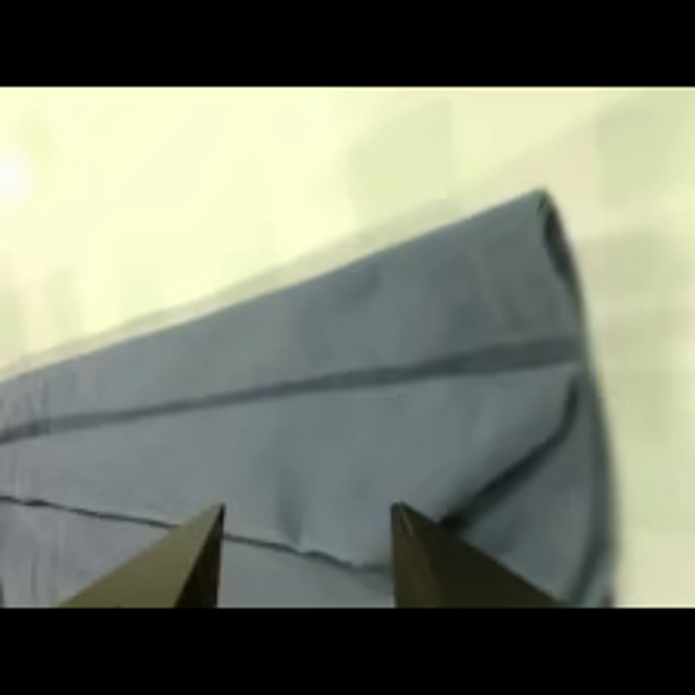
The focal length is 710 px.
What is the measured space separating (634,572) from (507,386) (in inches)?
2.35

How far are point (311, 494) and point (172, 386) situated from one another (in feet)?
0.308

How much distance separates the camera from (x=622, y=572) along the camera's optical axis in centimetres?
19.3

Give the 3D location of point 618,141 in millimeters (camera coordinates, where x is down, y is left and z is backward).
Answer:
(-61, -79, -177)

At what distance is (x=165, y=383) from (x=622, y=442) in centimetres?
20.0

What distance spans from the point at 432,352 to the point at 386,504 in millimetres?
54

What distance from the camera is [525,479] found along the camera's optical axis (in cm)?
20.5

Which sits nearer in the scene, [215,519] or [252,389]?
[215,519]

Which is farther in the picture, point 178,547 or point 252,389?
point 252,389

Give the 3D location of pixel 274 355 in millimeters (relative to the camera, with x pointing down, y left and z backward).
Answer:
(-12, 10, -267)

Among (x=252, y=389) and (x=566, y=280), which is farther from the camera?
(x=252, y=389)

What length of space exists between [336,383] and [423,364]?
37 mm

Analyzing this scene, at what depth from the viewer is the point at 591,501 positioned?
19.5 cm

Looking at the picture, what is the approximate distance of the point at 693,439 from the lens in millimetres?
177

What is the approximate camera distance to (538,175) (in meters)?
0.193

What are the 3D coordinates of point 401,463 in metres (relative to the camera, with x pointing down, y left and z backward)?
(0.025, -0.033, -0.231)

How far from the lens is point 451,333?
21.5 cm

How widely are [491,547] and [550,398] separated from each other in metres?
0.050

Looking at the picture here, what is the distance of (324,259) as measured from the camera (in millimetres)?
255

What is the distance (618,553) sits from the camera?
0.193 meters

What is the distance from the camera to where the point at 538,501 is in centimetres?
20.4
